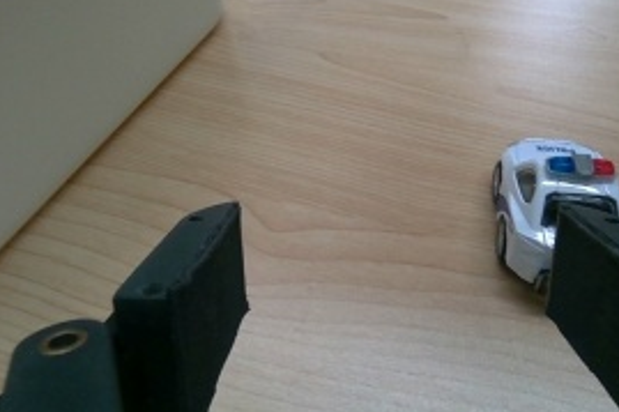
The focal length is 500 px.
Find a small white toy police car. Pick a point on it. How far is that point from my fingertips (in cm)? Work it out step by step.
Where the fingertips would meet: pixel (393, 238), depth ~ 11.2 cm
Small white toy police car: pixel (553, 173), depth ~ 16.0 cm
Forward = object depth - fingertip depth = 16.0 - 11.2 = 4.8 cm
Right of the fingertips ~ 5.5 cm
Down from the fingertips ~ -1.8 cm
Straight-line distance = sqrt(forward**2 + right**2 + down**2) = sqrt(4.8**2 + 5.5**2 + (-1.8)**2) = 7.5 cm
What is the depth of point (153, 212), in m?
0.203
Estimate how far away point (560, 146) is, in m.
0.193
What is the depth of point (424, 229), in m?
0.194
